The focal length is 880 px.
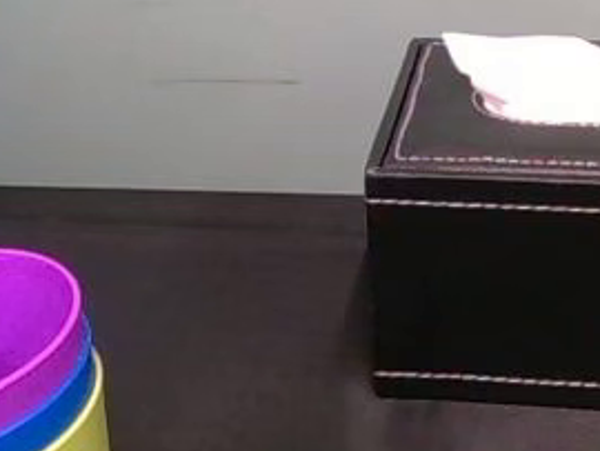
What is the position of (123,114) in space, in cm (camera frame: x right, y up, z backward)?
(-14.6, 9.4, -76.6)

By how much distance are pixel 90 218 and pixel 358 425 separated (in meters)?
0.20

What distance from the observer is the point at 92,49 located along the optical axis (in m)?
0.74

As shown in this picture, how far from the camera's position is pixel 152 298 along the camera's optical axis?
395 mm

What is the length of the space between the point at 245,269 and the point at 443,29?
33.4 centimetres

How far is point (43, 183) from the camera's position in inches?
32.44

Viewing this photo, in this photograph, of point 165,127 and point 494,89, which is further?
point 165,127

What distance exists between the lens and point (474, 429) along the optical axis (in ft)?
1.01

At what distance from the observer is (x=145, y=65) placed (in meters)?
0.74

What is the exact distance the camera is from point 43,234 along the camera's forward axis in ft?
1.47

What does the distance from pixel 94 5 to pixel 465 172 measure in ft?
1.70

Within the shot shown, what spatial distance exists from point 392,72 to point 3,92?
335 mm

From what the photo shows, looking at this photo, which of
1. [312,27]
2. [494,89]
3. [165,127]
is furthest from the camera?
[165,127]

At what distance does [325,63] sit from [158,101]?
14.8 cm

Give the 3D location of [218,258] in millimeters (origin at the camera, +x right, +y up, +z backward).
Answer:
(-36, -15, -418)

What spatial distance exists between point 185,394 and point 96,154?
48.8 cm

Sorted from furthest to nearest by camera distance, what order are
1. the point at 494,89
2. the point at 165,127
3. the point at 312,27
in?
the point at 165,127, the point at 312,27, the point at 494,89

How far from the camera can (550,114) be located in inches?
11.73

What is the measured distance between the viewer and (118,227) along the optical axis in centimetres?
44.9

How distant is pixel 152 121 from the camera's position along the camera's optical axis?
76.2cm

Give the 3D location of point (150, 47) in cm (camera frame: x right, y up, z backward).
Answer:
(-11.8, 14.3, -72.7)

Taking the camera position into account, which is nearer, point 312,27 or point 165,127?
point 312,27
